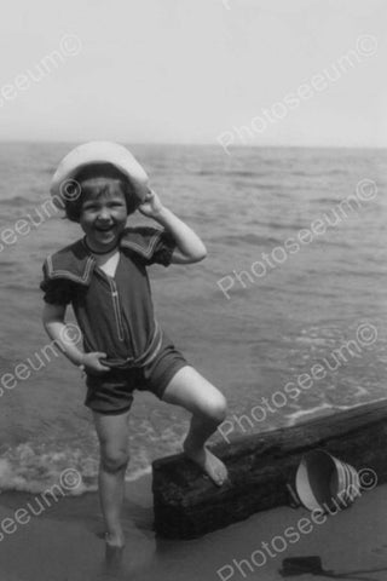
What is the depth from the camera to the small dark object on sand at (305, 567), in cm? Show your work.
Edges: (279, 572), (325, 571)
Real size parallel to the image plane ~ 21.1 cm
Size in the image = sqrt((325 - 279)**2 + (572 - 571)**2) = 46 px
Focal length ~ 720 px
Distance from the camera = focal length * real size / size in the image = 720 * 21.1 / 46 = 330.3 cm
